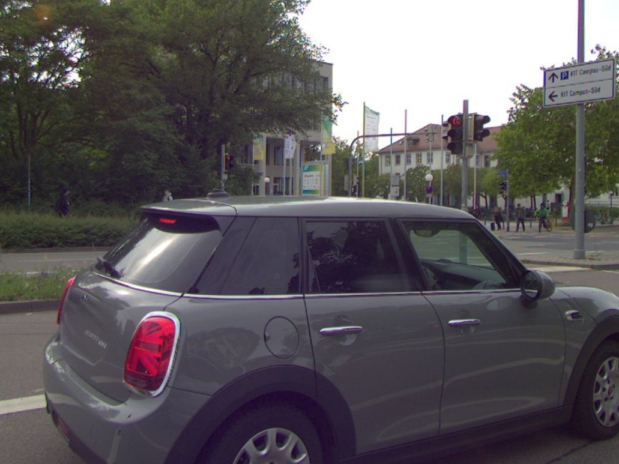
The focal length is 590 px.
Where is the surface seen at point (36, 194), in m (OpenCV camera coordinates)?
(-11.19, -1.44, 23.02)

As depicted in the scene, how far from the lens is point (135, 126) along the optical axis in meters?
24.6

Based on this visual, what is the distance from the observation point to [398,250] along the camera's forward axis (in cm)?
308

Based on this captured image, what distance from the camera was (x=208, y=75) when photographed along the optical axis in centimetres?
3354

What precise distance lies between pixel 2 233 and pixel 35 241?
98 cm

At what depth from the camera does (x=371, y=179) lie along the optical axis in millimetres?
77197

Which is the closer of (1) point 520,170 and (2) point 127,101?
(2) point 127,101

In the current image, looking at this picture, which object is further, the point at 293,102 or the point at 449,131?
the point at 293,102

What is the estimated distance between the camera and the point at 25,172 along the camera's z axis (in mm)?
22770

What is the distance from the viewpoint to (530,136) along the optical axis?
44.6 meters

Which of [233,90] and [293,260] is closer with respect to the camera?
[293,260]

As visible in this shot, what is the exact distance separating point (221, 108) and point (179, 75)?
4146 millimetres

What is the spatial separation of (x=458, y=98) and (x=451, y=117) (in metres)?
0.46

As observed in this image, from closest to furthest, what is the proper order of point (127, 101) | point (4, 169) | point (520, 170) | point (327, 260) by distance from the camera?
point (327, 260) < point (4, 169) < point (127, 101) < point (520, 170)

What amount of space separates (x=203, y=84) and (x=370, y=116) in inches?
826

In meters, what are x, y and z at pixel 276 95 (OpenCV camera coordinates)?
(-2.01, -7.77, 34.47)

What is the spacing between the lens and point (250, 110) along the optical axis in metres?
33.6

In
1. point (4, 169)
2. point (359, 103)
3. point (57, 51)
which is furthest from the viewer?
point (359, 103)

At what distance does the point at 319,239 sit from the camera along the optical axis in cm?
394

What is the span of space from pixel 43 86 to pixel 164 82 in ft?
24.1

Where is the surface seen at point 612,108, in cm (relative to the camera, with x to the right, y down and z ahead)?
(2024, -807, 4253)

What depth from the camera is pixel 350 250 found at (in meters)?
3.23

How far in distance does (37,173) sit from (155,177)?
531 centimetres
